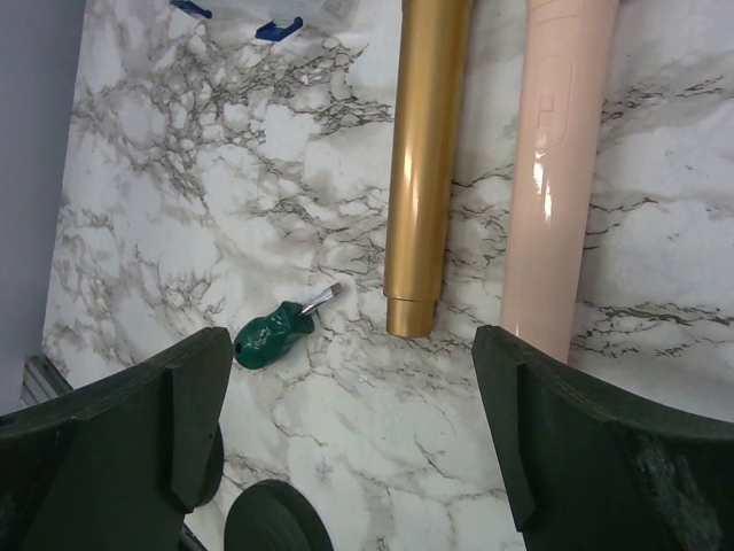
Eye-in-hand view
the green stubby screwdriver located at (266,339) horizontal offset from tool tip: left 6.3cm
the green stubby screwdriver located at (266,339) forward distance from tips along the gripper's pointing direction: 8.3cm
